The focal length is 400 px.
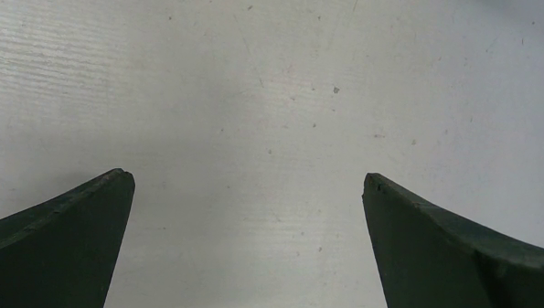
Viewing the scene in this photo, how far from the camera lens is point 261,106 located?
0.253 metres

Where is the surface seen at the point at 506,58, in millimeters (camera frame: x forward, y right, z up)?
(395, 233, 96)

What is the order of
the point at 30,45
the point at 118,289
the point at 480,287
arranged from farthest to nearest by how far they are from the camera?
the point at 118,289, the point at 30,45, the point at 480,287

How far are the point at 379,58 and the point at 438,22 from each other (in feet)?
0.259

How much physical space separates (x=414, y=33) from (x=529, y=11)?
184 mm

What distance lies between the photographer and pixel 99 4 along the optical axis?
0.197 m

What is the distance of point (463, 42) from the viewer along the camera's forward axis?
14.02 inches

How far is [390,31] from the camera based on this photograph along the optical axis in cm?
30.8

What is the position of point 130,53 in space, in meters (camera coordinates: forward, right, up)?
(0.208, -0.076, 0.054)

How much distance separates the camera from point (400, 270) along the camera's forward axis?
0.365 feet

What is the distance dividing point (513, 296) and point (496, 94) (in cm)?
38.5

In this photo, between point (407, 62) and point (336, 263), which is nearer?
point (336, 263)

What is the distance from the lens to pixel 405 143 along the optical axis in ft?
1.074

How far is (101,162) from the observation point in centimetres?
20.5

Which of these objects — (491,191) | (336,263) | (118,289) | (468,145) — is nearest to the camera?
(118,289)

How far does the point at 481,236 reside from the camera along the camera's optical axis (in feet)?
0.290

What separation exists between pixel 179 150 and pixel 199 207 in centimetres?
3.6

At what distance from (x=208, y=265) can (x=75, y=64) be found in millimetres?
138

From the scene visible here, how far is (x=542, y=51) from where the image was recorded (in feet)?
1.411

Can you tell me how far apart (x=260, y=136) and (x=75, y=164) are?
0.359 ft

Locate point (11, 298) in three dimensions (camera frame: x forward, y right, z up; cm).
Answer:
(7.9, -5.2, -2.9)

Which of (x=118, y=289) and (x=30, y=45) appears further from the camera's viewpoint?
(x=118, y=289)

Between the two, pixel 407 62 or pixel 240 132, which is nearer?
pixel 240 132
